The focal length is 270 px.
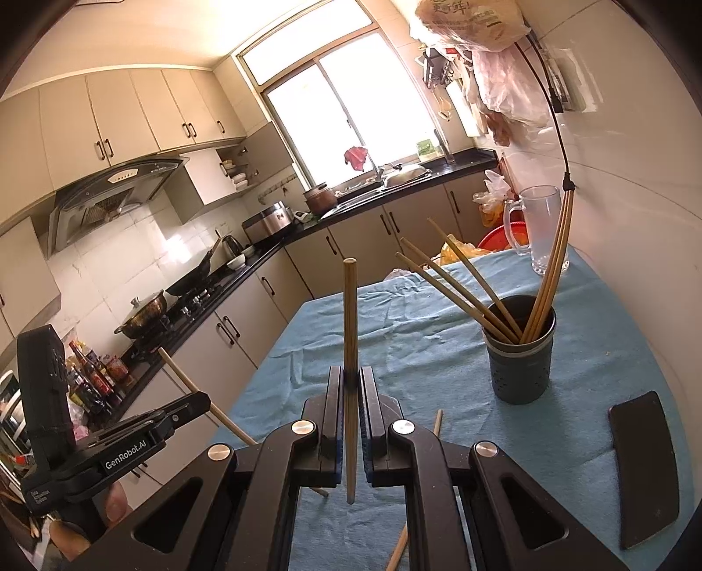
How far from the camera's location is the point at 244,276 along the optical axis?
4.554 ft

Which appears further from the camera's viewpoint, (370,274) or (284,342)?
(370,274)

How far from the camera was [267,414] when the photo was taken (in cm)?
42.7

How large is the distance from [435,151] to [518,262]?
1.568 m

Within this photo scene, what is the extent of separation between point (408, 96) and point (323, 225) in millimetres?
1179

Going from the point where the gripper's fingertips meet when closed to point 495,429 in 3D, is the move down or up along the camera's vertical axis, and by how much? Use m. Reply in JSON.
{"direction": "down", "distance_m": 0.101}

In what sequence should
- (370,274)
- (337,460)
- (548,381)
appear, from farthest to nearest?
(370,274) > (548,381) > (337,460)

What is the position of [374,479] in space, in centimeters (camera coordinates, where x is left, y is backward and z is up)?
(-0.8, -6.2, -4.8)

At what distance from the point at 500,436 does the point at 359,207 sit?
1440 millimetres

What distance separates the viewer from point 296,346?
0.584 m

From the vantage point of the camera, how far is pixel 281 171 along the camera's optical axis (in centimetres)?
199.5

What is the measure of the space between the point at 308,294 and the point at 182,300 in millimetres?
881

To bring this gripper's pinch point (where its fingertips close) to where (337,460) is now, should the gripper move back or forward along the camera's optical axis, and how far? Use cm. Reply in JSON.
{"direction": "back", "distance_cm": 6.3}

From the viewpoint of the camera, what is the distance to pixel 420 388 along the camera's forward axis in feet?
1.122

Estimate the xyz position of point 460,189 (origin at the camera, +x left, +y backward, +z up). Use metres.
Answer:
(-0.610, -1.258, 0.612)

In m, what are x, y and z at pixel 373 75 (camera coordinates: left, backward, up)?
(-0.201, -1.458, 1.690)

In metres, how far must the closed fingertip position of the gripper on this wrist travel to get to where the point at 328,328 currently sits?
0.463

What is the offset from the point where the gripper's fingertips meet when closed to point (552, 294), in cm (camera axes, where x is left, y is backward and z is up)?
(-20.1, -7.8, 4.6)

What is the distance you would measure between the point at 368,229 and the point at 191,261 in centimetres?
123.6

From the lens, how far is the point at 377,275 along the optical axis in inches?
66.92

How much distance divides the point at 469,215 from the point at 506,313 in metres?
1.278

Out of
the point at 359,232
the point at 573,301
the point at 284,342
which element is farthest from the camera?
the point at 359,232

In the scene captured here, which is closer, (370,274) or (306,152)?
(370,274)

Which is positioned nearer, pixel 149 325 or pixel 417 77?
pixel 149 325

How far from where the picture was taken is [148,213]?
1.371 metres

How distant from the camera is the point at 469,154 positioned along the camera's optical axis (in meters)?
1.440

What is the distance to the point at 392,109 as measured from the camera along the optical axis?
158.3 cm
